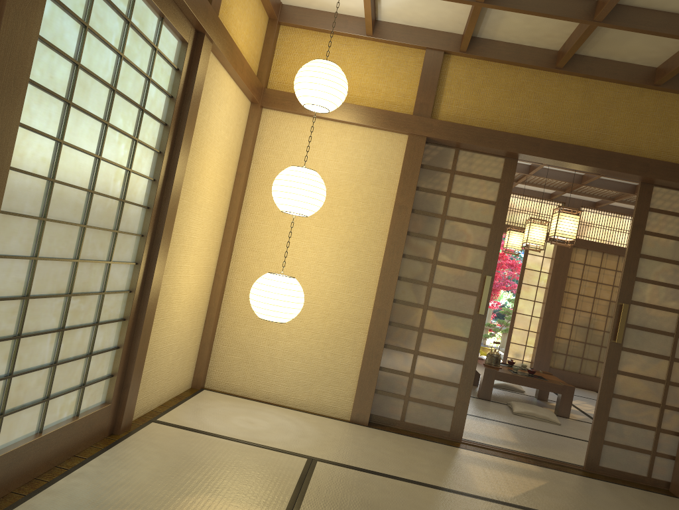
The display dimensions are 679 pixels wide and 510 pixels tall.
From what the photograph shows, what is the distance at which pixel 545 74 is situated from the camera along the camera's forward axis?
4.46 meters

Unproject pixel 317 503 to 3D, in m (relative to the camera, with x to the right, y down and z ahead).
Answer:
(-0.10, 1.18, 2.79)

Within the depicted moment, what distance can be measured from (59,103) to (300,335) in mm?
2743

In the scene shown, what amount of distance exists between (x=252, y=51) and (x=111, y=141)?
2.02 m

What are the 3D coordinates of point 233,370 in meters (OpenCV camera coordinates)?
(-0.83, 0.90, 4.57)

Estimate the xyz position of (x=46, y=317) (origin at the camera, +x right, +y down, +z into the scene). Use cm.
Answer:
(-118, 25, 237)

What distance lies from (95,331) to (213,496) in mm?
943

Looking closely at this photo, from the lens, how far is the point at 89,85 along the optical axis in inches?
92.2

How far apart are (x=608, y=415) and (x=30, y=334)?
13.1 ft

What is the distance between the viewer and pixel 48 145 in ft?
7.06

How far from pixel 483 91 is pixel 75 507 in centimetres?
379

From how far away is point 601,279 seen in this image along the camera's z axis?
31.4ft

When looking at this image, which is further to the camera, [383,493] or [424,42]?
[424,42]

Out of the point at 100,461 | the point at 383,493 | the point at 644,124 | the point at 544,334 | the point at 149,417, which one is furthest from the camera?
the point at 544,334

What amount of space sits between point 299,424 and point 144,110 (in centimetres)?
233

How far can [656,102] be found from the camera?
439 centimetres

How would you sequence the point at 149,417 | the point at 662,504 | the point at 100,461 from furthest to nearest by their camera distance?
the point at 662,504 > the point at 149,417 > the point at 100,461

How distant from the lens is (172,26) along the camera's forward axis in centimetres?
293

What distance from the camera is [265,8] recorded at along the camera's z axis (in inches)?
172

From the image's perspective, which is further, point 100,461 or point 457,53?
point 457,53

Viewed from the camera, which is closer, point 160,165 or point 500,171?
point 160,165

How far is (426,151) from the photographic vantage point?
4642mm

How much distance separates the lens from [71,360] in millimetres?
2615
